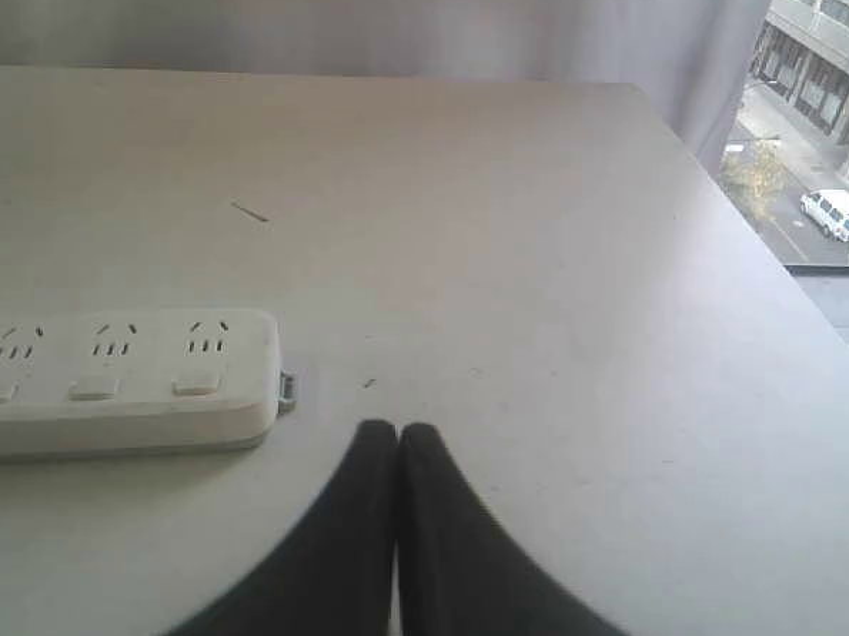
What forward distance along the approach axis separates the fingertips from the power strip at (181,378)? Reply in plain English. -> Around 6.2 inches to go.
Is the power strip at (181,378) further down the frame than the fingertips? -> No.
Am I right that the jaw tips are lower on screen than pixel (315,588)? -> No.
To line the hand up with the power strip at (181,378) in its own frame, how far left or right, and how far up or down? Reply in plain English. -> Shift 3.4 inches to the left and 2.7 inches down.
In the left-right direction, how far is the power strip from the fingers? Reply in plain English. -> My estimate is 3.4 inches to the left.
